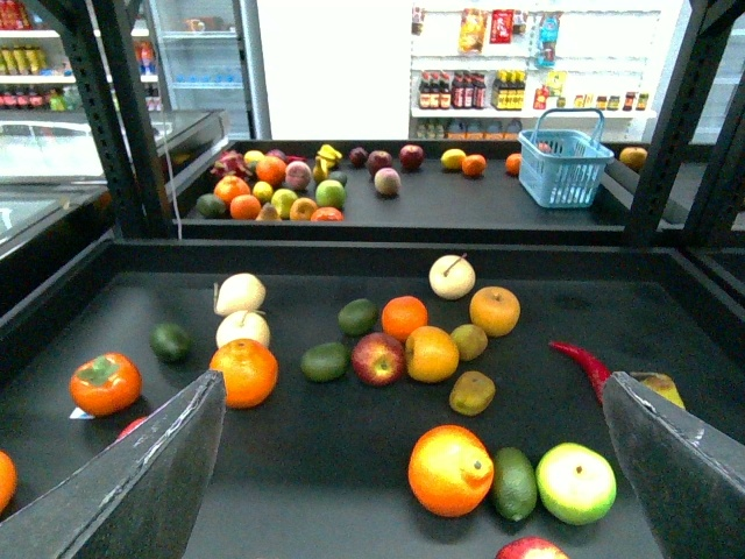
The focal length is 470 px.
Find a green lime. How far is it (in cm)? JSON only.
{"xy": [324, 362], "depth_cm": 70.6}
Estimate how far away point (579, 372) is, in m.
0.74
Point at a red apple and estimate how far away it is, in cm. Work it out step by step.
Pixel: (378, 358)
Edge pixels: (378, 332), (378, 386)
Apparent span = 386 - 332 = 54 px
True span ~ 8.3 cm
Distance = focal length * true span / apparent span = 470 * 8.3 / 54 = 72.2 cm
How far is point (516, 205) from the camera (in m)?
1.37
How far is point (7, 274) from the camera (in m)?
0.80
